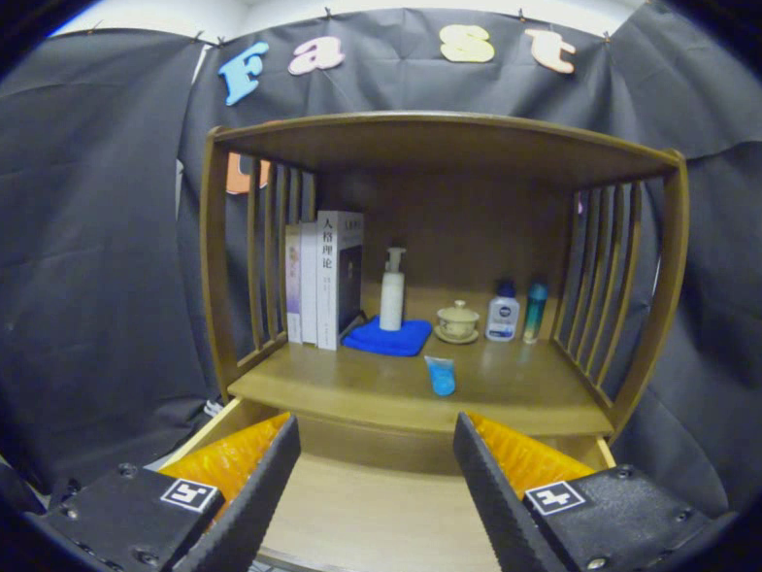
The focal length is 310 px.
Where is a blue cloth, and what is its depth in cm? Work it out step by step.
Pixel: (400, 343)
Endpoints: (350, 332), (426, 340)
Apparent size = √((426 - 350)² + (340 - 332)²) = 76 px
Physical size ≈ 13.8 cm
Depth = focal length · physical size / apparent size = 310 · 13.8 / 76 = 56.3 cm
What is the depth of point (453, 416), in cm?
35.5
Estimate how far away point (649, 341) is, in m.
0.257
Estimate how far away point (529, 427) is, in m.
0.319
